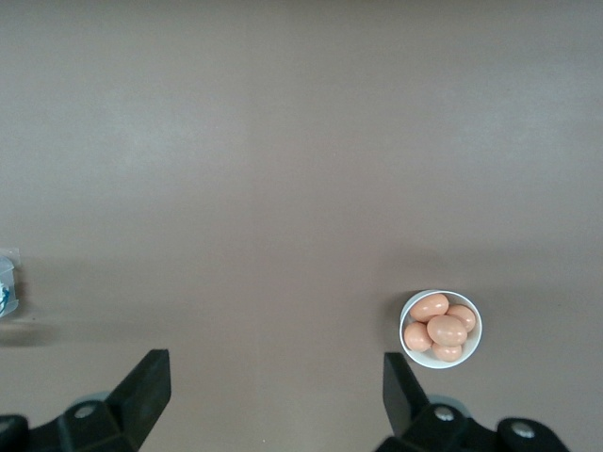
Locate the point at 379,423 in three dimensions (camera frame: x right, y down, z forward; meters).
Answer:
(0.125, 0.325, 0.601)

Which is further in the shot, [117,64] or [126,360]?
[126,360]

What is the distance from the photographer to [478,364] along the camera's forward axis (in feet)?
1.910

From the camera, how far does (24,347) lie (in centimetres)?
59.6

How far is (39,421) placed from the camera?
2.007ft

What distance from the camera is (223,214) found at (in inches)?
22.00

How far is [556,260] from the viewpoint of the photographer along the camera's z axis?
55.6cm

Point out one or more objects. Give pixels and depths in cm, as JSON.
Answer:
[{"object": "bowl", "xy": [440, 329], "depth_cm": 50.4}]

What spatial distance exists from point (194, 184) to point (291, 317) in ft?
0.844

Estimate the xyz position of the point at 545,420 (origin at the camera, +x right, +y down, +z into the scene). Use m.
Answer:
(0.396, 0.316, 0.590)

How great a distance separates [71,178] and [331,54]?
17.16 inches

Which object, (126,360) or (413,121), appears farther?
(126,360)

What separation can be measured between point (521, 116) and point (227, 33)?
0.445 meters

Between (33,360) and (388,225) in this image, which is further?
(33,360)

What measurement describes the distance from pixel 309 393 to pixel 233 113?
45.9cm

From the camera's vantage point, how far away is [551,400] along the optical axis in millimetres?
586

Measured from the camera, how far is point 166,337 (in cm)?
58.9

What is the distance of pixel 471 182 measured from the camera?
0.544m
